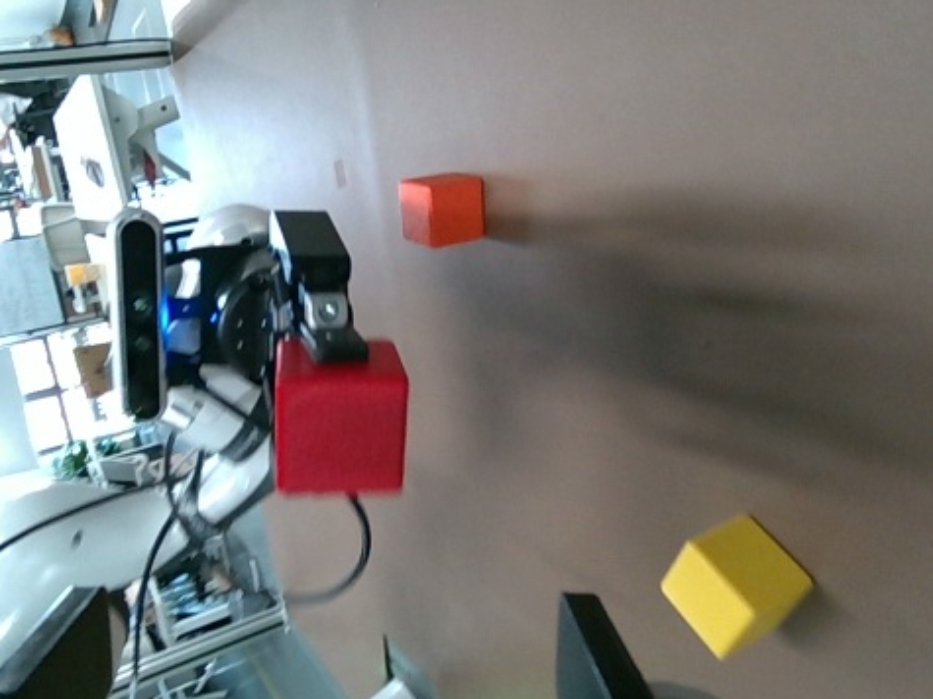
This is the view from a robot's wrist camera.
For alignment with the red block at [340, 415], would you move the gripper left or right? Left.
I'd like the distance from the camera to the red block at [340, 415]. Approx. 34.9 centimeters.
